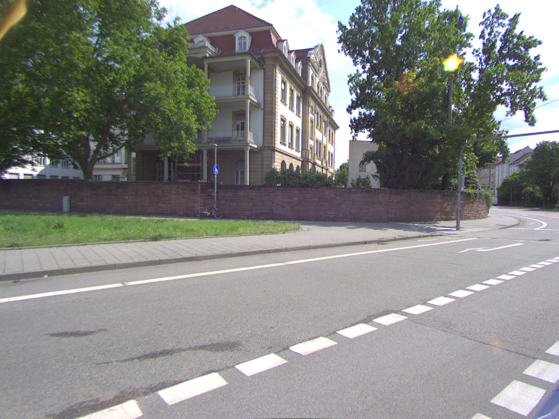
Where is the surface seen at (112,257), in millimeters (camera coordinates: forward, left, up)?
(8786, 4100, -1132)

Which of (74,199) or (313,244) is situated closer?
(313,244)

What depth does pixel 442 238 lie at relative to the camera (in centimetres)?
1502

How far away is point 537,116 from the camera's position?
22.3 metres

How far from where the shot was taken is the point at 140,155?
131 ft

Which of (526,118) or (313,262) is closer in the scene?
(313,262)

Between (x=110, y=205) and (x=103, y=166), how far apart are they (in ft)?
166

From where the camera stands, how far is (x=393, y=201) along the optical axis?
24305 millimetres

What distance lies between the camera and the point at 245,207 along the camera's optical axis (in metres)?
23.0

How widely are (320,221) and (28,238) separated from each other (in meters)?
14.9

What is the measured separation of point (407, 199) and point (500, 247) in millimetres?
12932

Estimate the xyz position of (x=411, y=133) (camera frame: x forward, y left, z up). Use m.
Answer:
(22.51, -8.72, 4.82)

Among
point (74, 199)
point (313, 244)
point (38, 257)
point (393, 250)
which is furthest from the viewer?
point (74, 199)

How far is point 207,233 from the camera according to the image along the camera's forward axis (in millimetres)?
13096

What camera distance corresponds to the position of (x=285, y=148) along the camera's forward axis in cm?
3895

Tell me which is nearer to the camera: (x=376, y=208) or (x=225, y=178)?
(x=376, y=208)

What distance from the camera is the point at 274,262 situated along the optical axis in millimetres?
8908

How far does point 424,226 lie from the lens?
21.1m

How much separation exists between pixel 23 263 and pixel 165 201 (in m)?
16.2

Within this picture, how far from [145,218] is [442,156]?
20105 millimetres

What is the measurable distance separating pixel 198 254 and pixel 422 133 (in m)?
18.9

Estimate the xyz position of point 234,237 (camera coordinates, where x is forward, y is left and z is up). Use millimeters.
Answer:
(12647, 1594, -990)

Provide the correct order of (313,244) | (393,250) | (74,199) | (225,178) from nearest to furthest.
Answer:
1. (393,250)
2. (313,244)
3. (74,199)
4. (225,178)
